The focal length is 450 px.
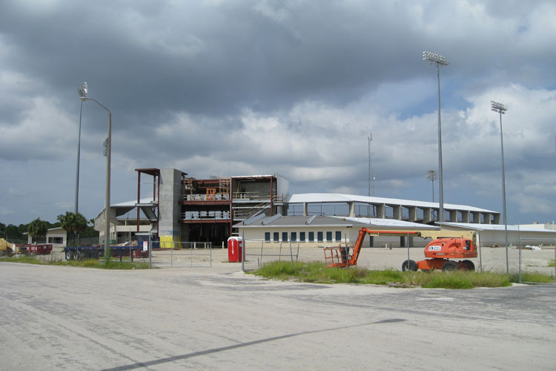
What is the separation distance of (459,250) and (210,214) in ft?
179

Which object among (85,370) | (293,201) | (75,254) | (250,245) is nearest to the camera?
(85,370)

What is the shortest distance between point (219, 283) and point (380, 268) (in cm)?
1017

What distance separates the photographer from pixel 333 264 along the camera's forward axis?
2547 centimetres

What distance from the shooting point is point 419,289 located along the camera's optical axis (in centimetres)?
1769

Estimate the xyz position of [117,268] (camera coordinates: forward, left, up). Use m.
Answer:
(29.53, 10.45, -5.43)

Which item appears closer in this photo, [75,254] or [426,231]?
[426,231]

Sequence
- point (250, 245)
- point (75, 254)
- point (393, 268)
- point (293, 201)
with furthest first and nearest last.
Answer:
point (293, 201) > point (250, 245) > point (75, 254) > point (393, 268)

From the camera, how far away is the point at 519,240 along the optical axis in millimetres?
18953

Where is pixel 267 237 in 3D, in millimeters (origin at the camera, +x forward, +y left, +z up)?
(60312, 1430, -6953)

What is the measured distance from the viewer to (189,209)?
77688mm

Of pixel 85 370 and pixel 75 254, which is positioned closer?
pixel 85 370

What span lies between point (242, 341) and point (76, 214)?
178 feet

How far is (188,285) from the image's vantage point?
19109 mm

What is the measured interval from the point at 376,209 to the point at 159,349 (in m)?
72.5

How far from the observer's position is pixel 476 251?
22.5 metres

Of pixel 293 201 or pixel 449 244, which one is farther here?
pixel 293 201

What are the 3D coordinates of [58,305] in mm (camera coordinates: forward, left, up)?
(12719, 6146, -3359)

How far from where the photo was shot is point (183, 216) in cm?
7456

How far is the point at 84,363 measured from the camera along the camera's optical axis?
6895 mm

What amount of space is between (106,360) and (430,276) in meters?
14.7

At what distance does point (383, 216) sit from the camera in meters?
75.1

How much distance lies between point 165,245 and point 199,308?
5427cm
